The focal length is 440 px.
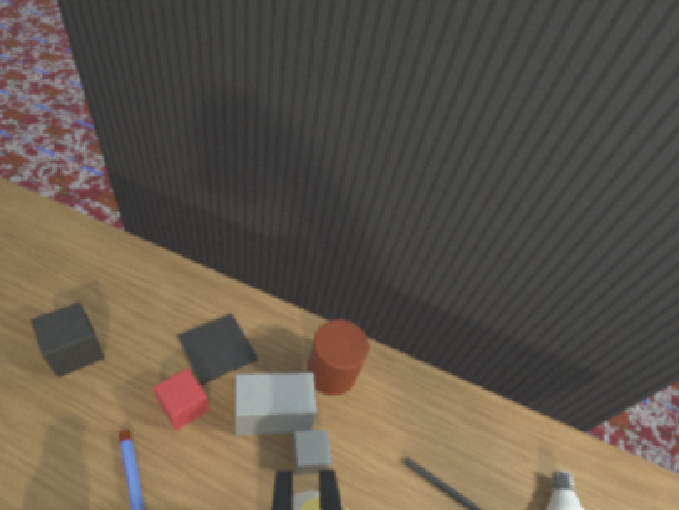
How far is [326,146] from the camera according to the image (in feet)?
2.260

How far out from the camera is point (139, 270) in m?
0.474

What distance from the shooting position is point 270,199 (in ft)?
2.640

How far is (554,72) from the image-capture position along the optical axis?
52.7 centimetres

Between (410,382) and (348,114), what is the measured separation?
1.254ft

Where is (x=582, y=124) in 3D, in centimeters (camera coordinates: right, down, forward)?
(27.1, -14.2, 55.0)

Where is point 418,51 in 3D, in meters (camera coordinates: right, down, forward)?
(0.088, -0.234, 0.559)

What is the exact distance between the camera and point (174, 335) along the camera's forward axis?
0.428 m

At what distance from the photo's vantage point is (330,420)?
15.71 inches

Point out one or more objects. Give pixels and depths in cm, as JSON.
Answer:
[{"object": "block", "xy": [311, 452], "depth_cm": 34.9}, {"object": "cylinder", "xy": [336, 357], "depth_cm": 38.0}, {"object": "tile", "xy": [216, 348], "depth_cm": 42.3}, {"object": "cube", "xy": [181, 398], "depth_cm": 35.3}, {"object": "pencil", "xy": [134, 487], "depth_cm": 32.1}]

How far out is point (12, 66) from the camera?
2.214 metres

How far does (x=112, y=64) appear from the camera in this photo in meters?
0.732

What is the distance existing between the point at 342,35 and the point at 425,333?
1.822ft

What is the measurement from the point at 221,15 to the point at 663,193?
591 millimetres
